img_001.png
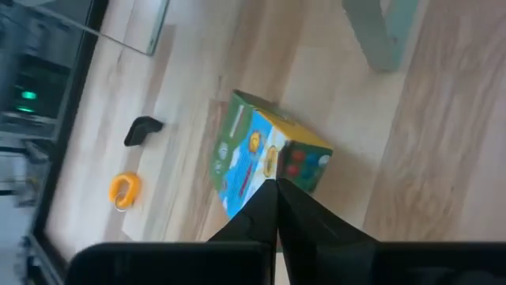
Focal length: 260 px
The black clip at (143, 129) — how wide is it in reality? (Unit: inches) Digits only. 0.9
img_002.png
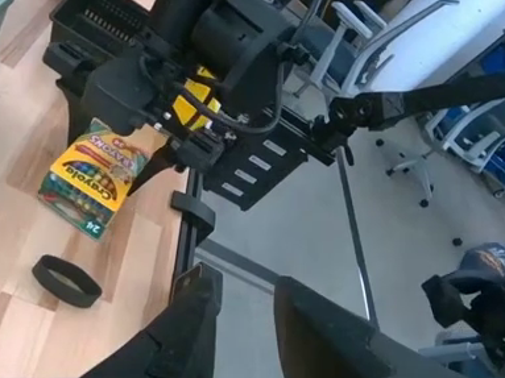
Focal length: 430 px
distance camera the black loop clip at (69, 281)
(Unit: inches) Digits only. 14.1
